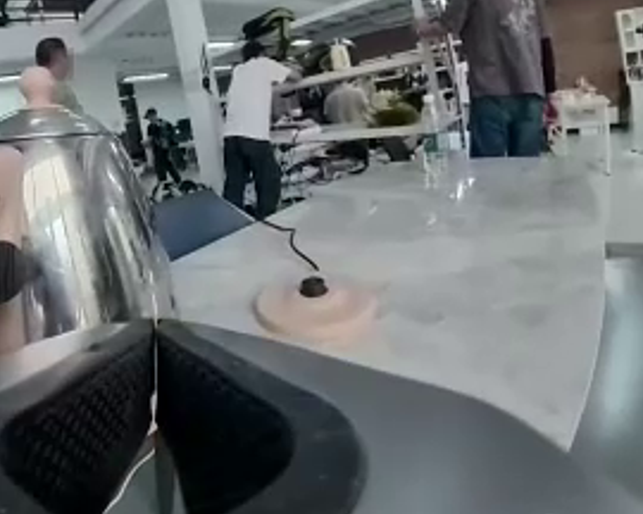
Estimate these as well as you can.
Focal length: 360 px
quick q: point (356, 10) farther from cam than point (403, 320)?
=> yep
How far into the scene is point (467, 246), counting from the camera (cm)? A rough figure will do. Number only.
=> 69
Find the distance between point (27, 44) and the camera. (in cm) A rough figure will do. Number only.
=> 306
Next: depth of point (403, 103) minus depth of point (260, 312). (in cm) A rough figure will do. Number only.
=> 183
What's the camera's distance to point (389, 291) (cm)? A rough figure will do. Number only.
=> 58
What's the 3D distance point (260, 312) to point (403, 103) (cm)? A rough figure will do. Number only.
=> 219
